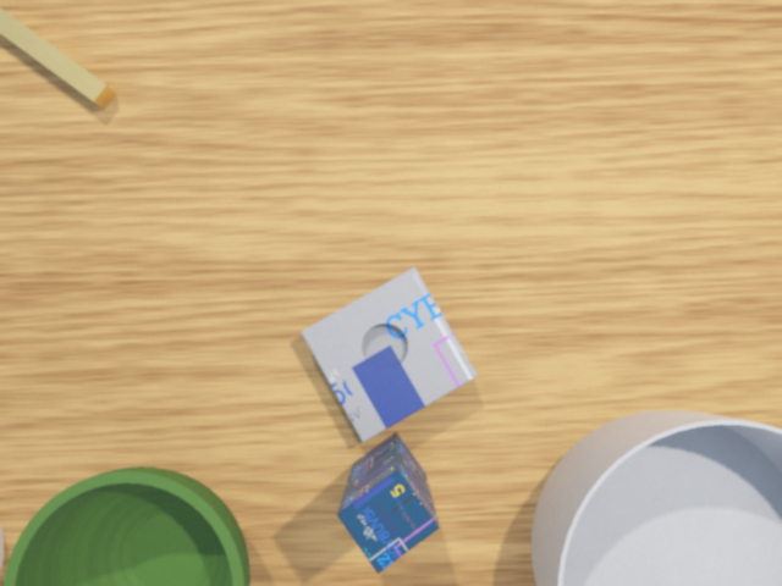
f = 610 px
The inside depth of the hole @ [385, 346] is 0.6 cm.
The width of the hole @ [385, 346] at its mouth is 2.2 cm.
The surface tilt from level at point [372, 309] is 0 degrees.
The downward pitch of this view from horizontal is 86 degrees.
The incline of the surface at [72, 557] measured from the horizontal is 57 degrees.
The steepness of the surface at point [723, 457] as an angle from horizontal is 0 degrees.
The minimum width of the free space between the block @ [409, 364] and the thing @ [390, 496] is 0.6 cm.
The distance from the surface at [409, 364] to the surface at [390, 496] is 8.5 cm.
